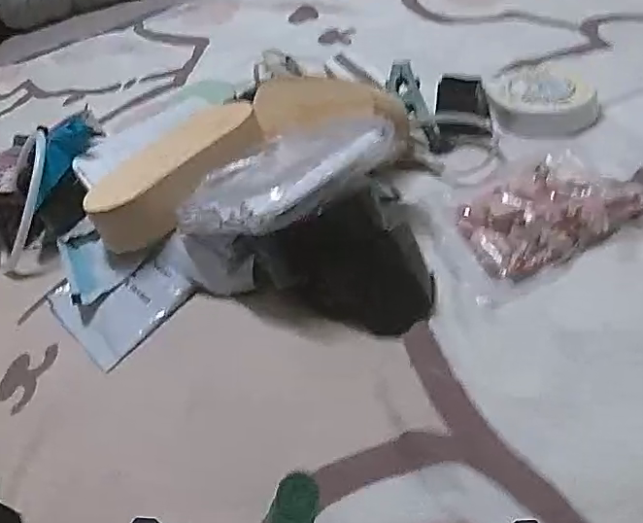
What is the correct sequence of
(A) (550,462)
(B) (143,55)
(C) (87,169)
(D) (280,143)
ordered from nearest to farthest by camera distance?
1. (A) (550,462)
2. (D) (280,143)
3. (C) (87,169)
4. (B) (143,55)

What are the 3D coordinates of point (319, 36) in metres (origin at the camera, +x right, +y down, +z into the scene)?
(-0.002, -0.161, 0.408)

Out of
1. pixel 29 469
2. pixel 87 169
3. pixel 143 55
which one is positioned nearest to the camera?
pixel 29 469

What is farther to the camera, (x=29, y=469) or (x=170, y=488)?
(x=29, y=469)

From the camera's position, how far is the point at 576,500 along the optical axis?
13.1 cm

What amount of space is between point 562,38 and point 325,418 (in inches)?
11.07

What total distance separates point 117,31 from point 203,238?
411mm

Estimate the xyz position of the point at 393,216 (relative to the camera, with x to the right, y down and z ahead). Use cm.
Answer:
(2.6, -1.7, 22.1)

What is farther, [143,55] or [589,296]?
[143,55]

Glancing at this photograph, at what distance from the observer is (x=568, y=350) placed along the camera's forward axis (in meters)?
0.17

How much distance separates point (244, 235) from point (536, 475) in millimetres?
131

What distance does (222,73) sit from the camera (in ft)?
1.37

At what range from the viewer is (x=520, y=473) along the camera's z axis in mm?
141

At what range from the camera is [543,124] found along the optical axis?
25.4 centimetres

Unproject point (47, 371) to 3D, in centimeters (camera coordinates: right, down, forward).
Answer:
(-11.5, 4.2, 22.9)

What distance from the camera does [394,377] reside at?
0.18 metres

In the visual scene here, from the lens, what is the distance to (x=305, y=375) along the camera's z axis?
189 mm

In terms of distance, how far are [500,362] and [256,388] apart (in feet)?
0.26

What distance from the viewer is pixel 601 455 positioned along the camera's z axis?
138 millimetres

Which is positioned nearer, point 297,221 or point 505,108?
point 297,221

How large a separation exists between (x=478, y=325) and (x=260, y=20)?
359mm

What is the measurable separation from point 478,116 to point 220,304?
13.8 centimetres

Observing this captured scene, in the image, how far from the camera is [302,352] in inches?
7.77
